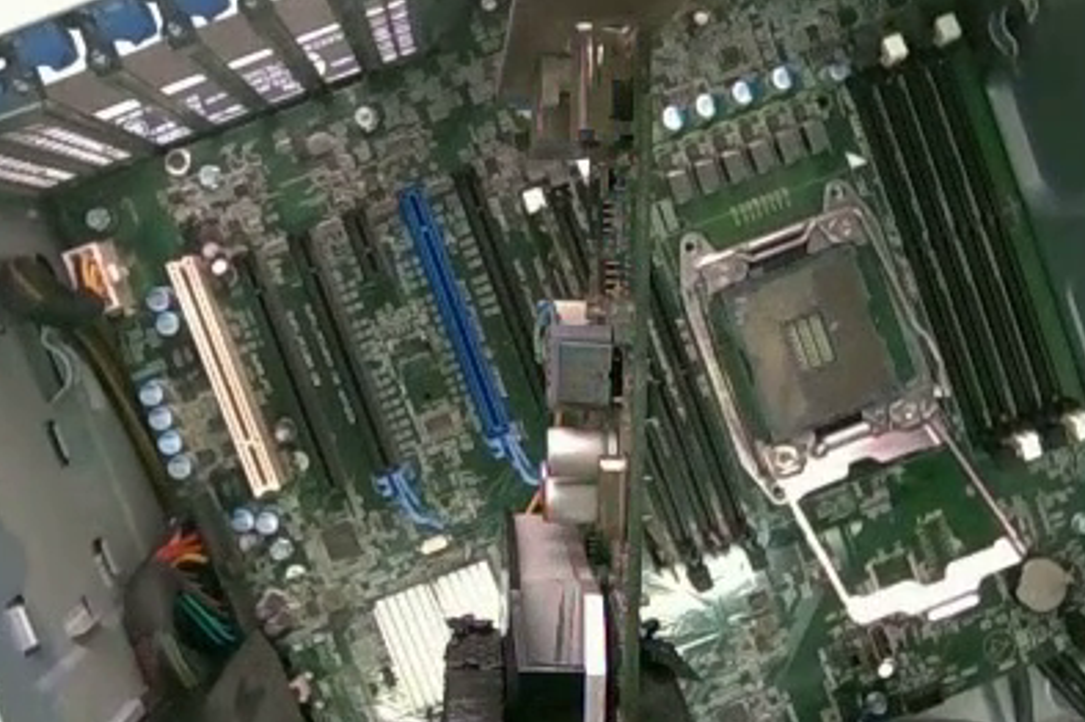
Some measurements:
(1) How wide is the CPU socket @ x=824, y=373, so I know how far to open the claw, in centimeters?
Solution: Approx. 8 cm
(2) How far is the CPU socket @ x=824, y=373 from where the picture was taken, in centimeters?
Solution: Approx. 39 cm
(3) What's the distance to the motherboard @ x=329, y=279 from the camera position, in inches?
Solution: Approx. 15 in
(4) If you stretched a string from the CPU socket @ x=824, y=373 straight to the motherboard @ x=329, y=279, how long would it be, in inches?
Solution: Approx. 7 in
